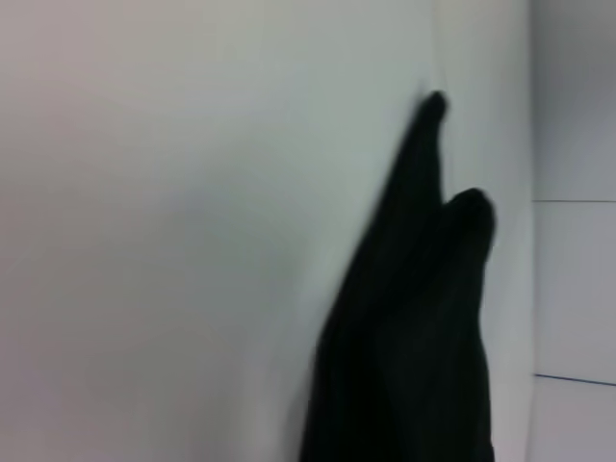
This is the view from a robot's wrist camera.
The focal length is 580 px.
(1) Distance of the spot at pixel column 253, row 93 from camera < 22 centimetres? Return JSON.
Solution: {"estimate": true}
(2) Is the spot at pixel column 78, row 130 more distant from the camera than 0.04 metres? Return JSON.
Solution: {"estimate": true}
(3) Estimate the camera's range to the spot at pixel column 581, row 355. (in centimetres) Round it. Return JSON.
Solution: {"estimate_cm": 112}
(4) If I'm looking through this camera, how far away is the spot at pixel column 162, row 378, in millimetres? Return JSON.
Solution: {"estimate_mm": 112}
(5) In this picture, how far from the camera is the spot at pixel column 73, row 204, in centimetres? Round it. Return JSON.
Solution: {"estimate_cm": 9}
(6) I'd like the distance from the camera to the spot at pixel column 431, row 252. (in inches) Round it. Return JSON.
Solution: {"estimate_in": 11}
